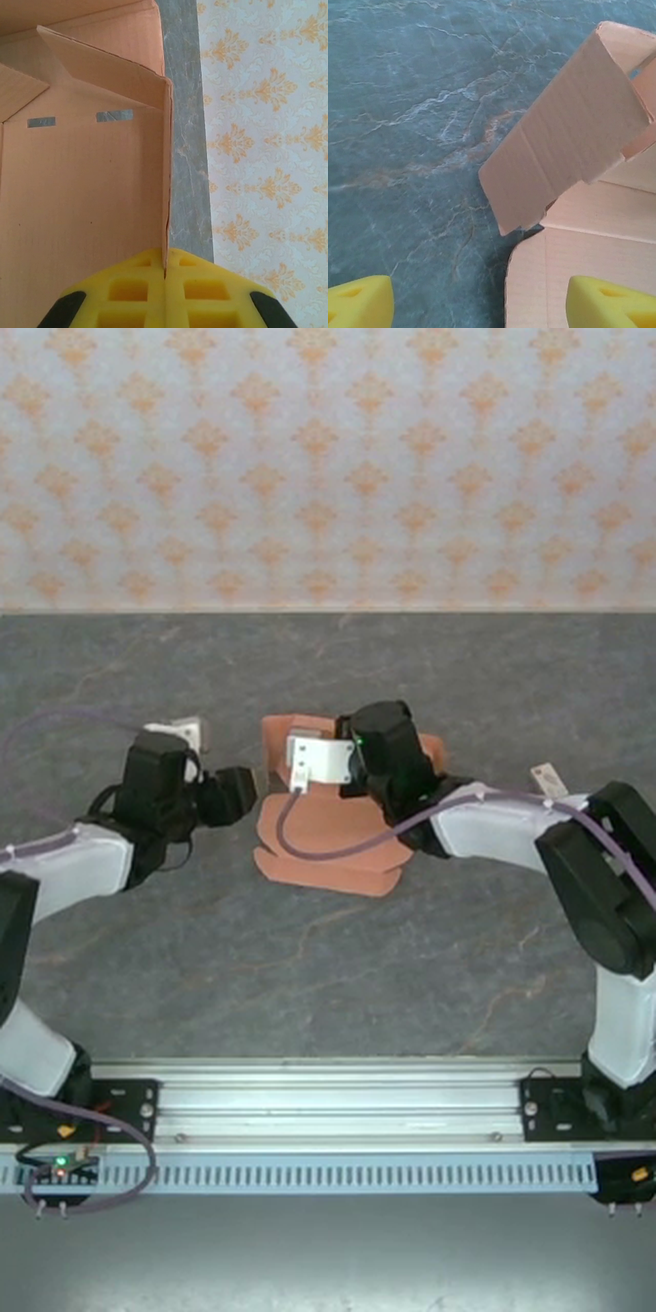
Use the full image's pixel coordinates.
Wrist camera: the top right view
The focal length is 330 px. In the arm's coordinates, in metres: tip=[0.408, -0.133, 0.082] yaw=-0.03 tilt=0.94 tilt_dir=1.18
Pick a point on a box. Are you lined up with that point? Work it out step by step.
Box: at (604, 219)
Spot straight below the gripper: (416, 298)
Offset right in the image ~ 0.119 m
Offset up in the image ~ 0.049 m
Image right, in the arm's axes = (cos(yaw), sin(yaw)) = (cos(-0.03), sin(-0.03)) = (1.000, -0.030)
Image up, in the arm's axes = (-sin(yaw), cos(yaw)) = (0.030, 1.000)
Move = offset right * image right + offset up * image up = 0.119 * (1.000, -0.030) + 0.049 * (0.030, 1.000) = (0.120, 0.045) m
Target = tip + move = (0.408, -0.133) + (0.120, 0.045) = (0.528, -0.088) m
Distance to move = sqrt(0.120**2 + 0.045**2) = 0.128 m
Lined up (within 0.02 m)? 0.128 >= 0.02, so no
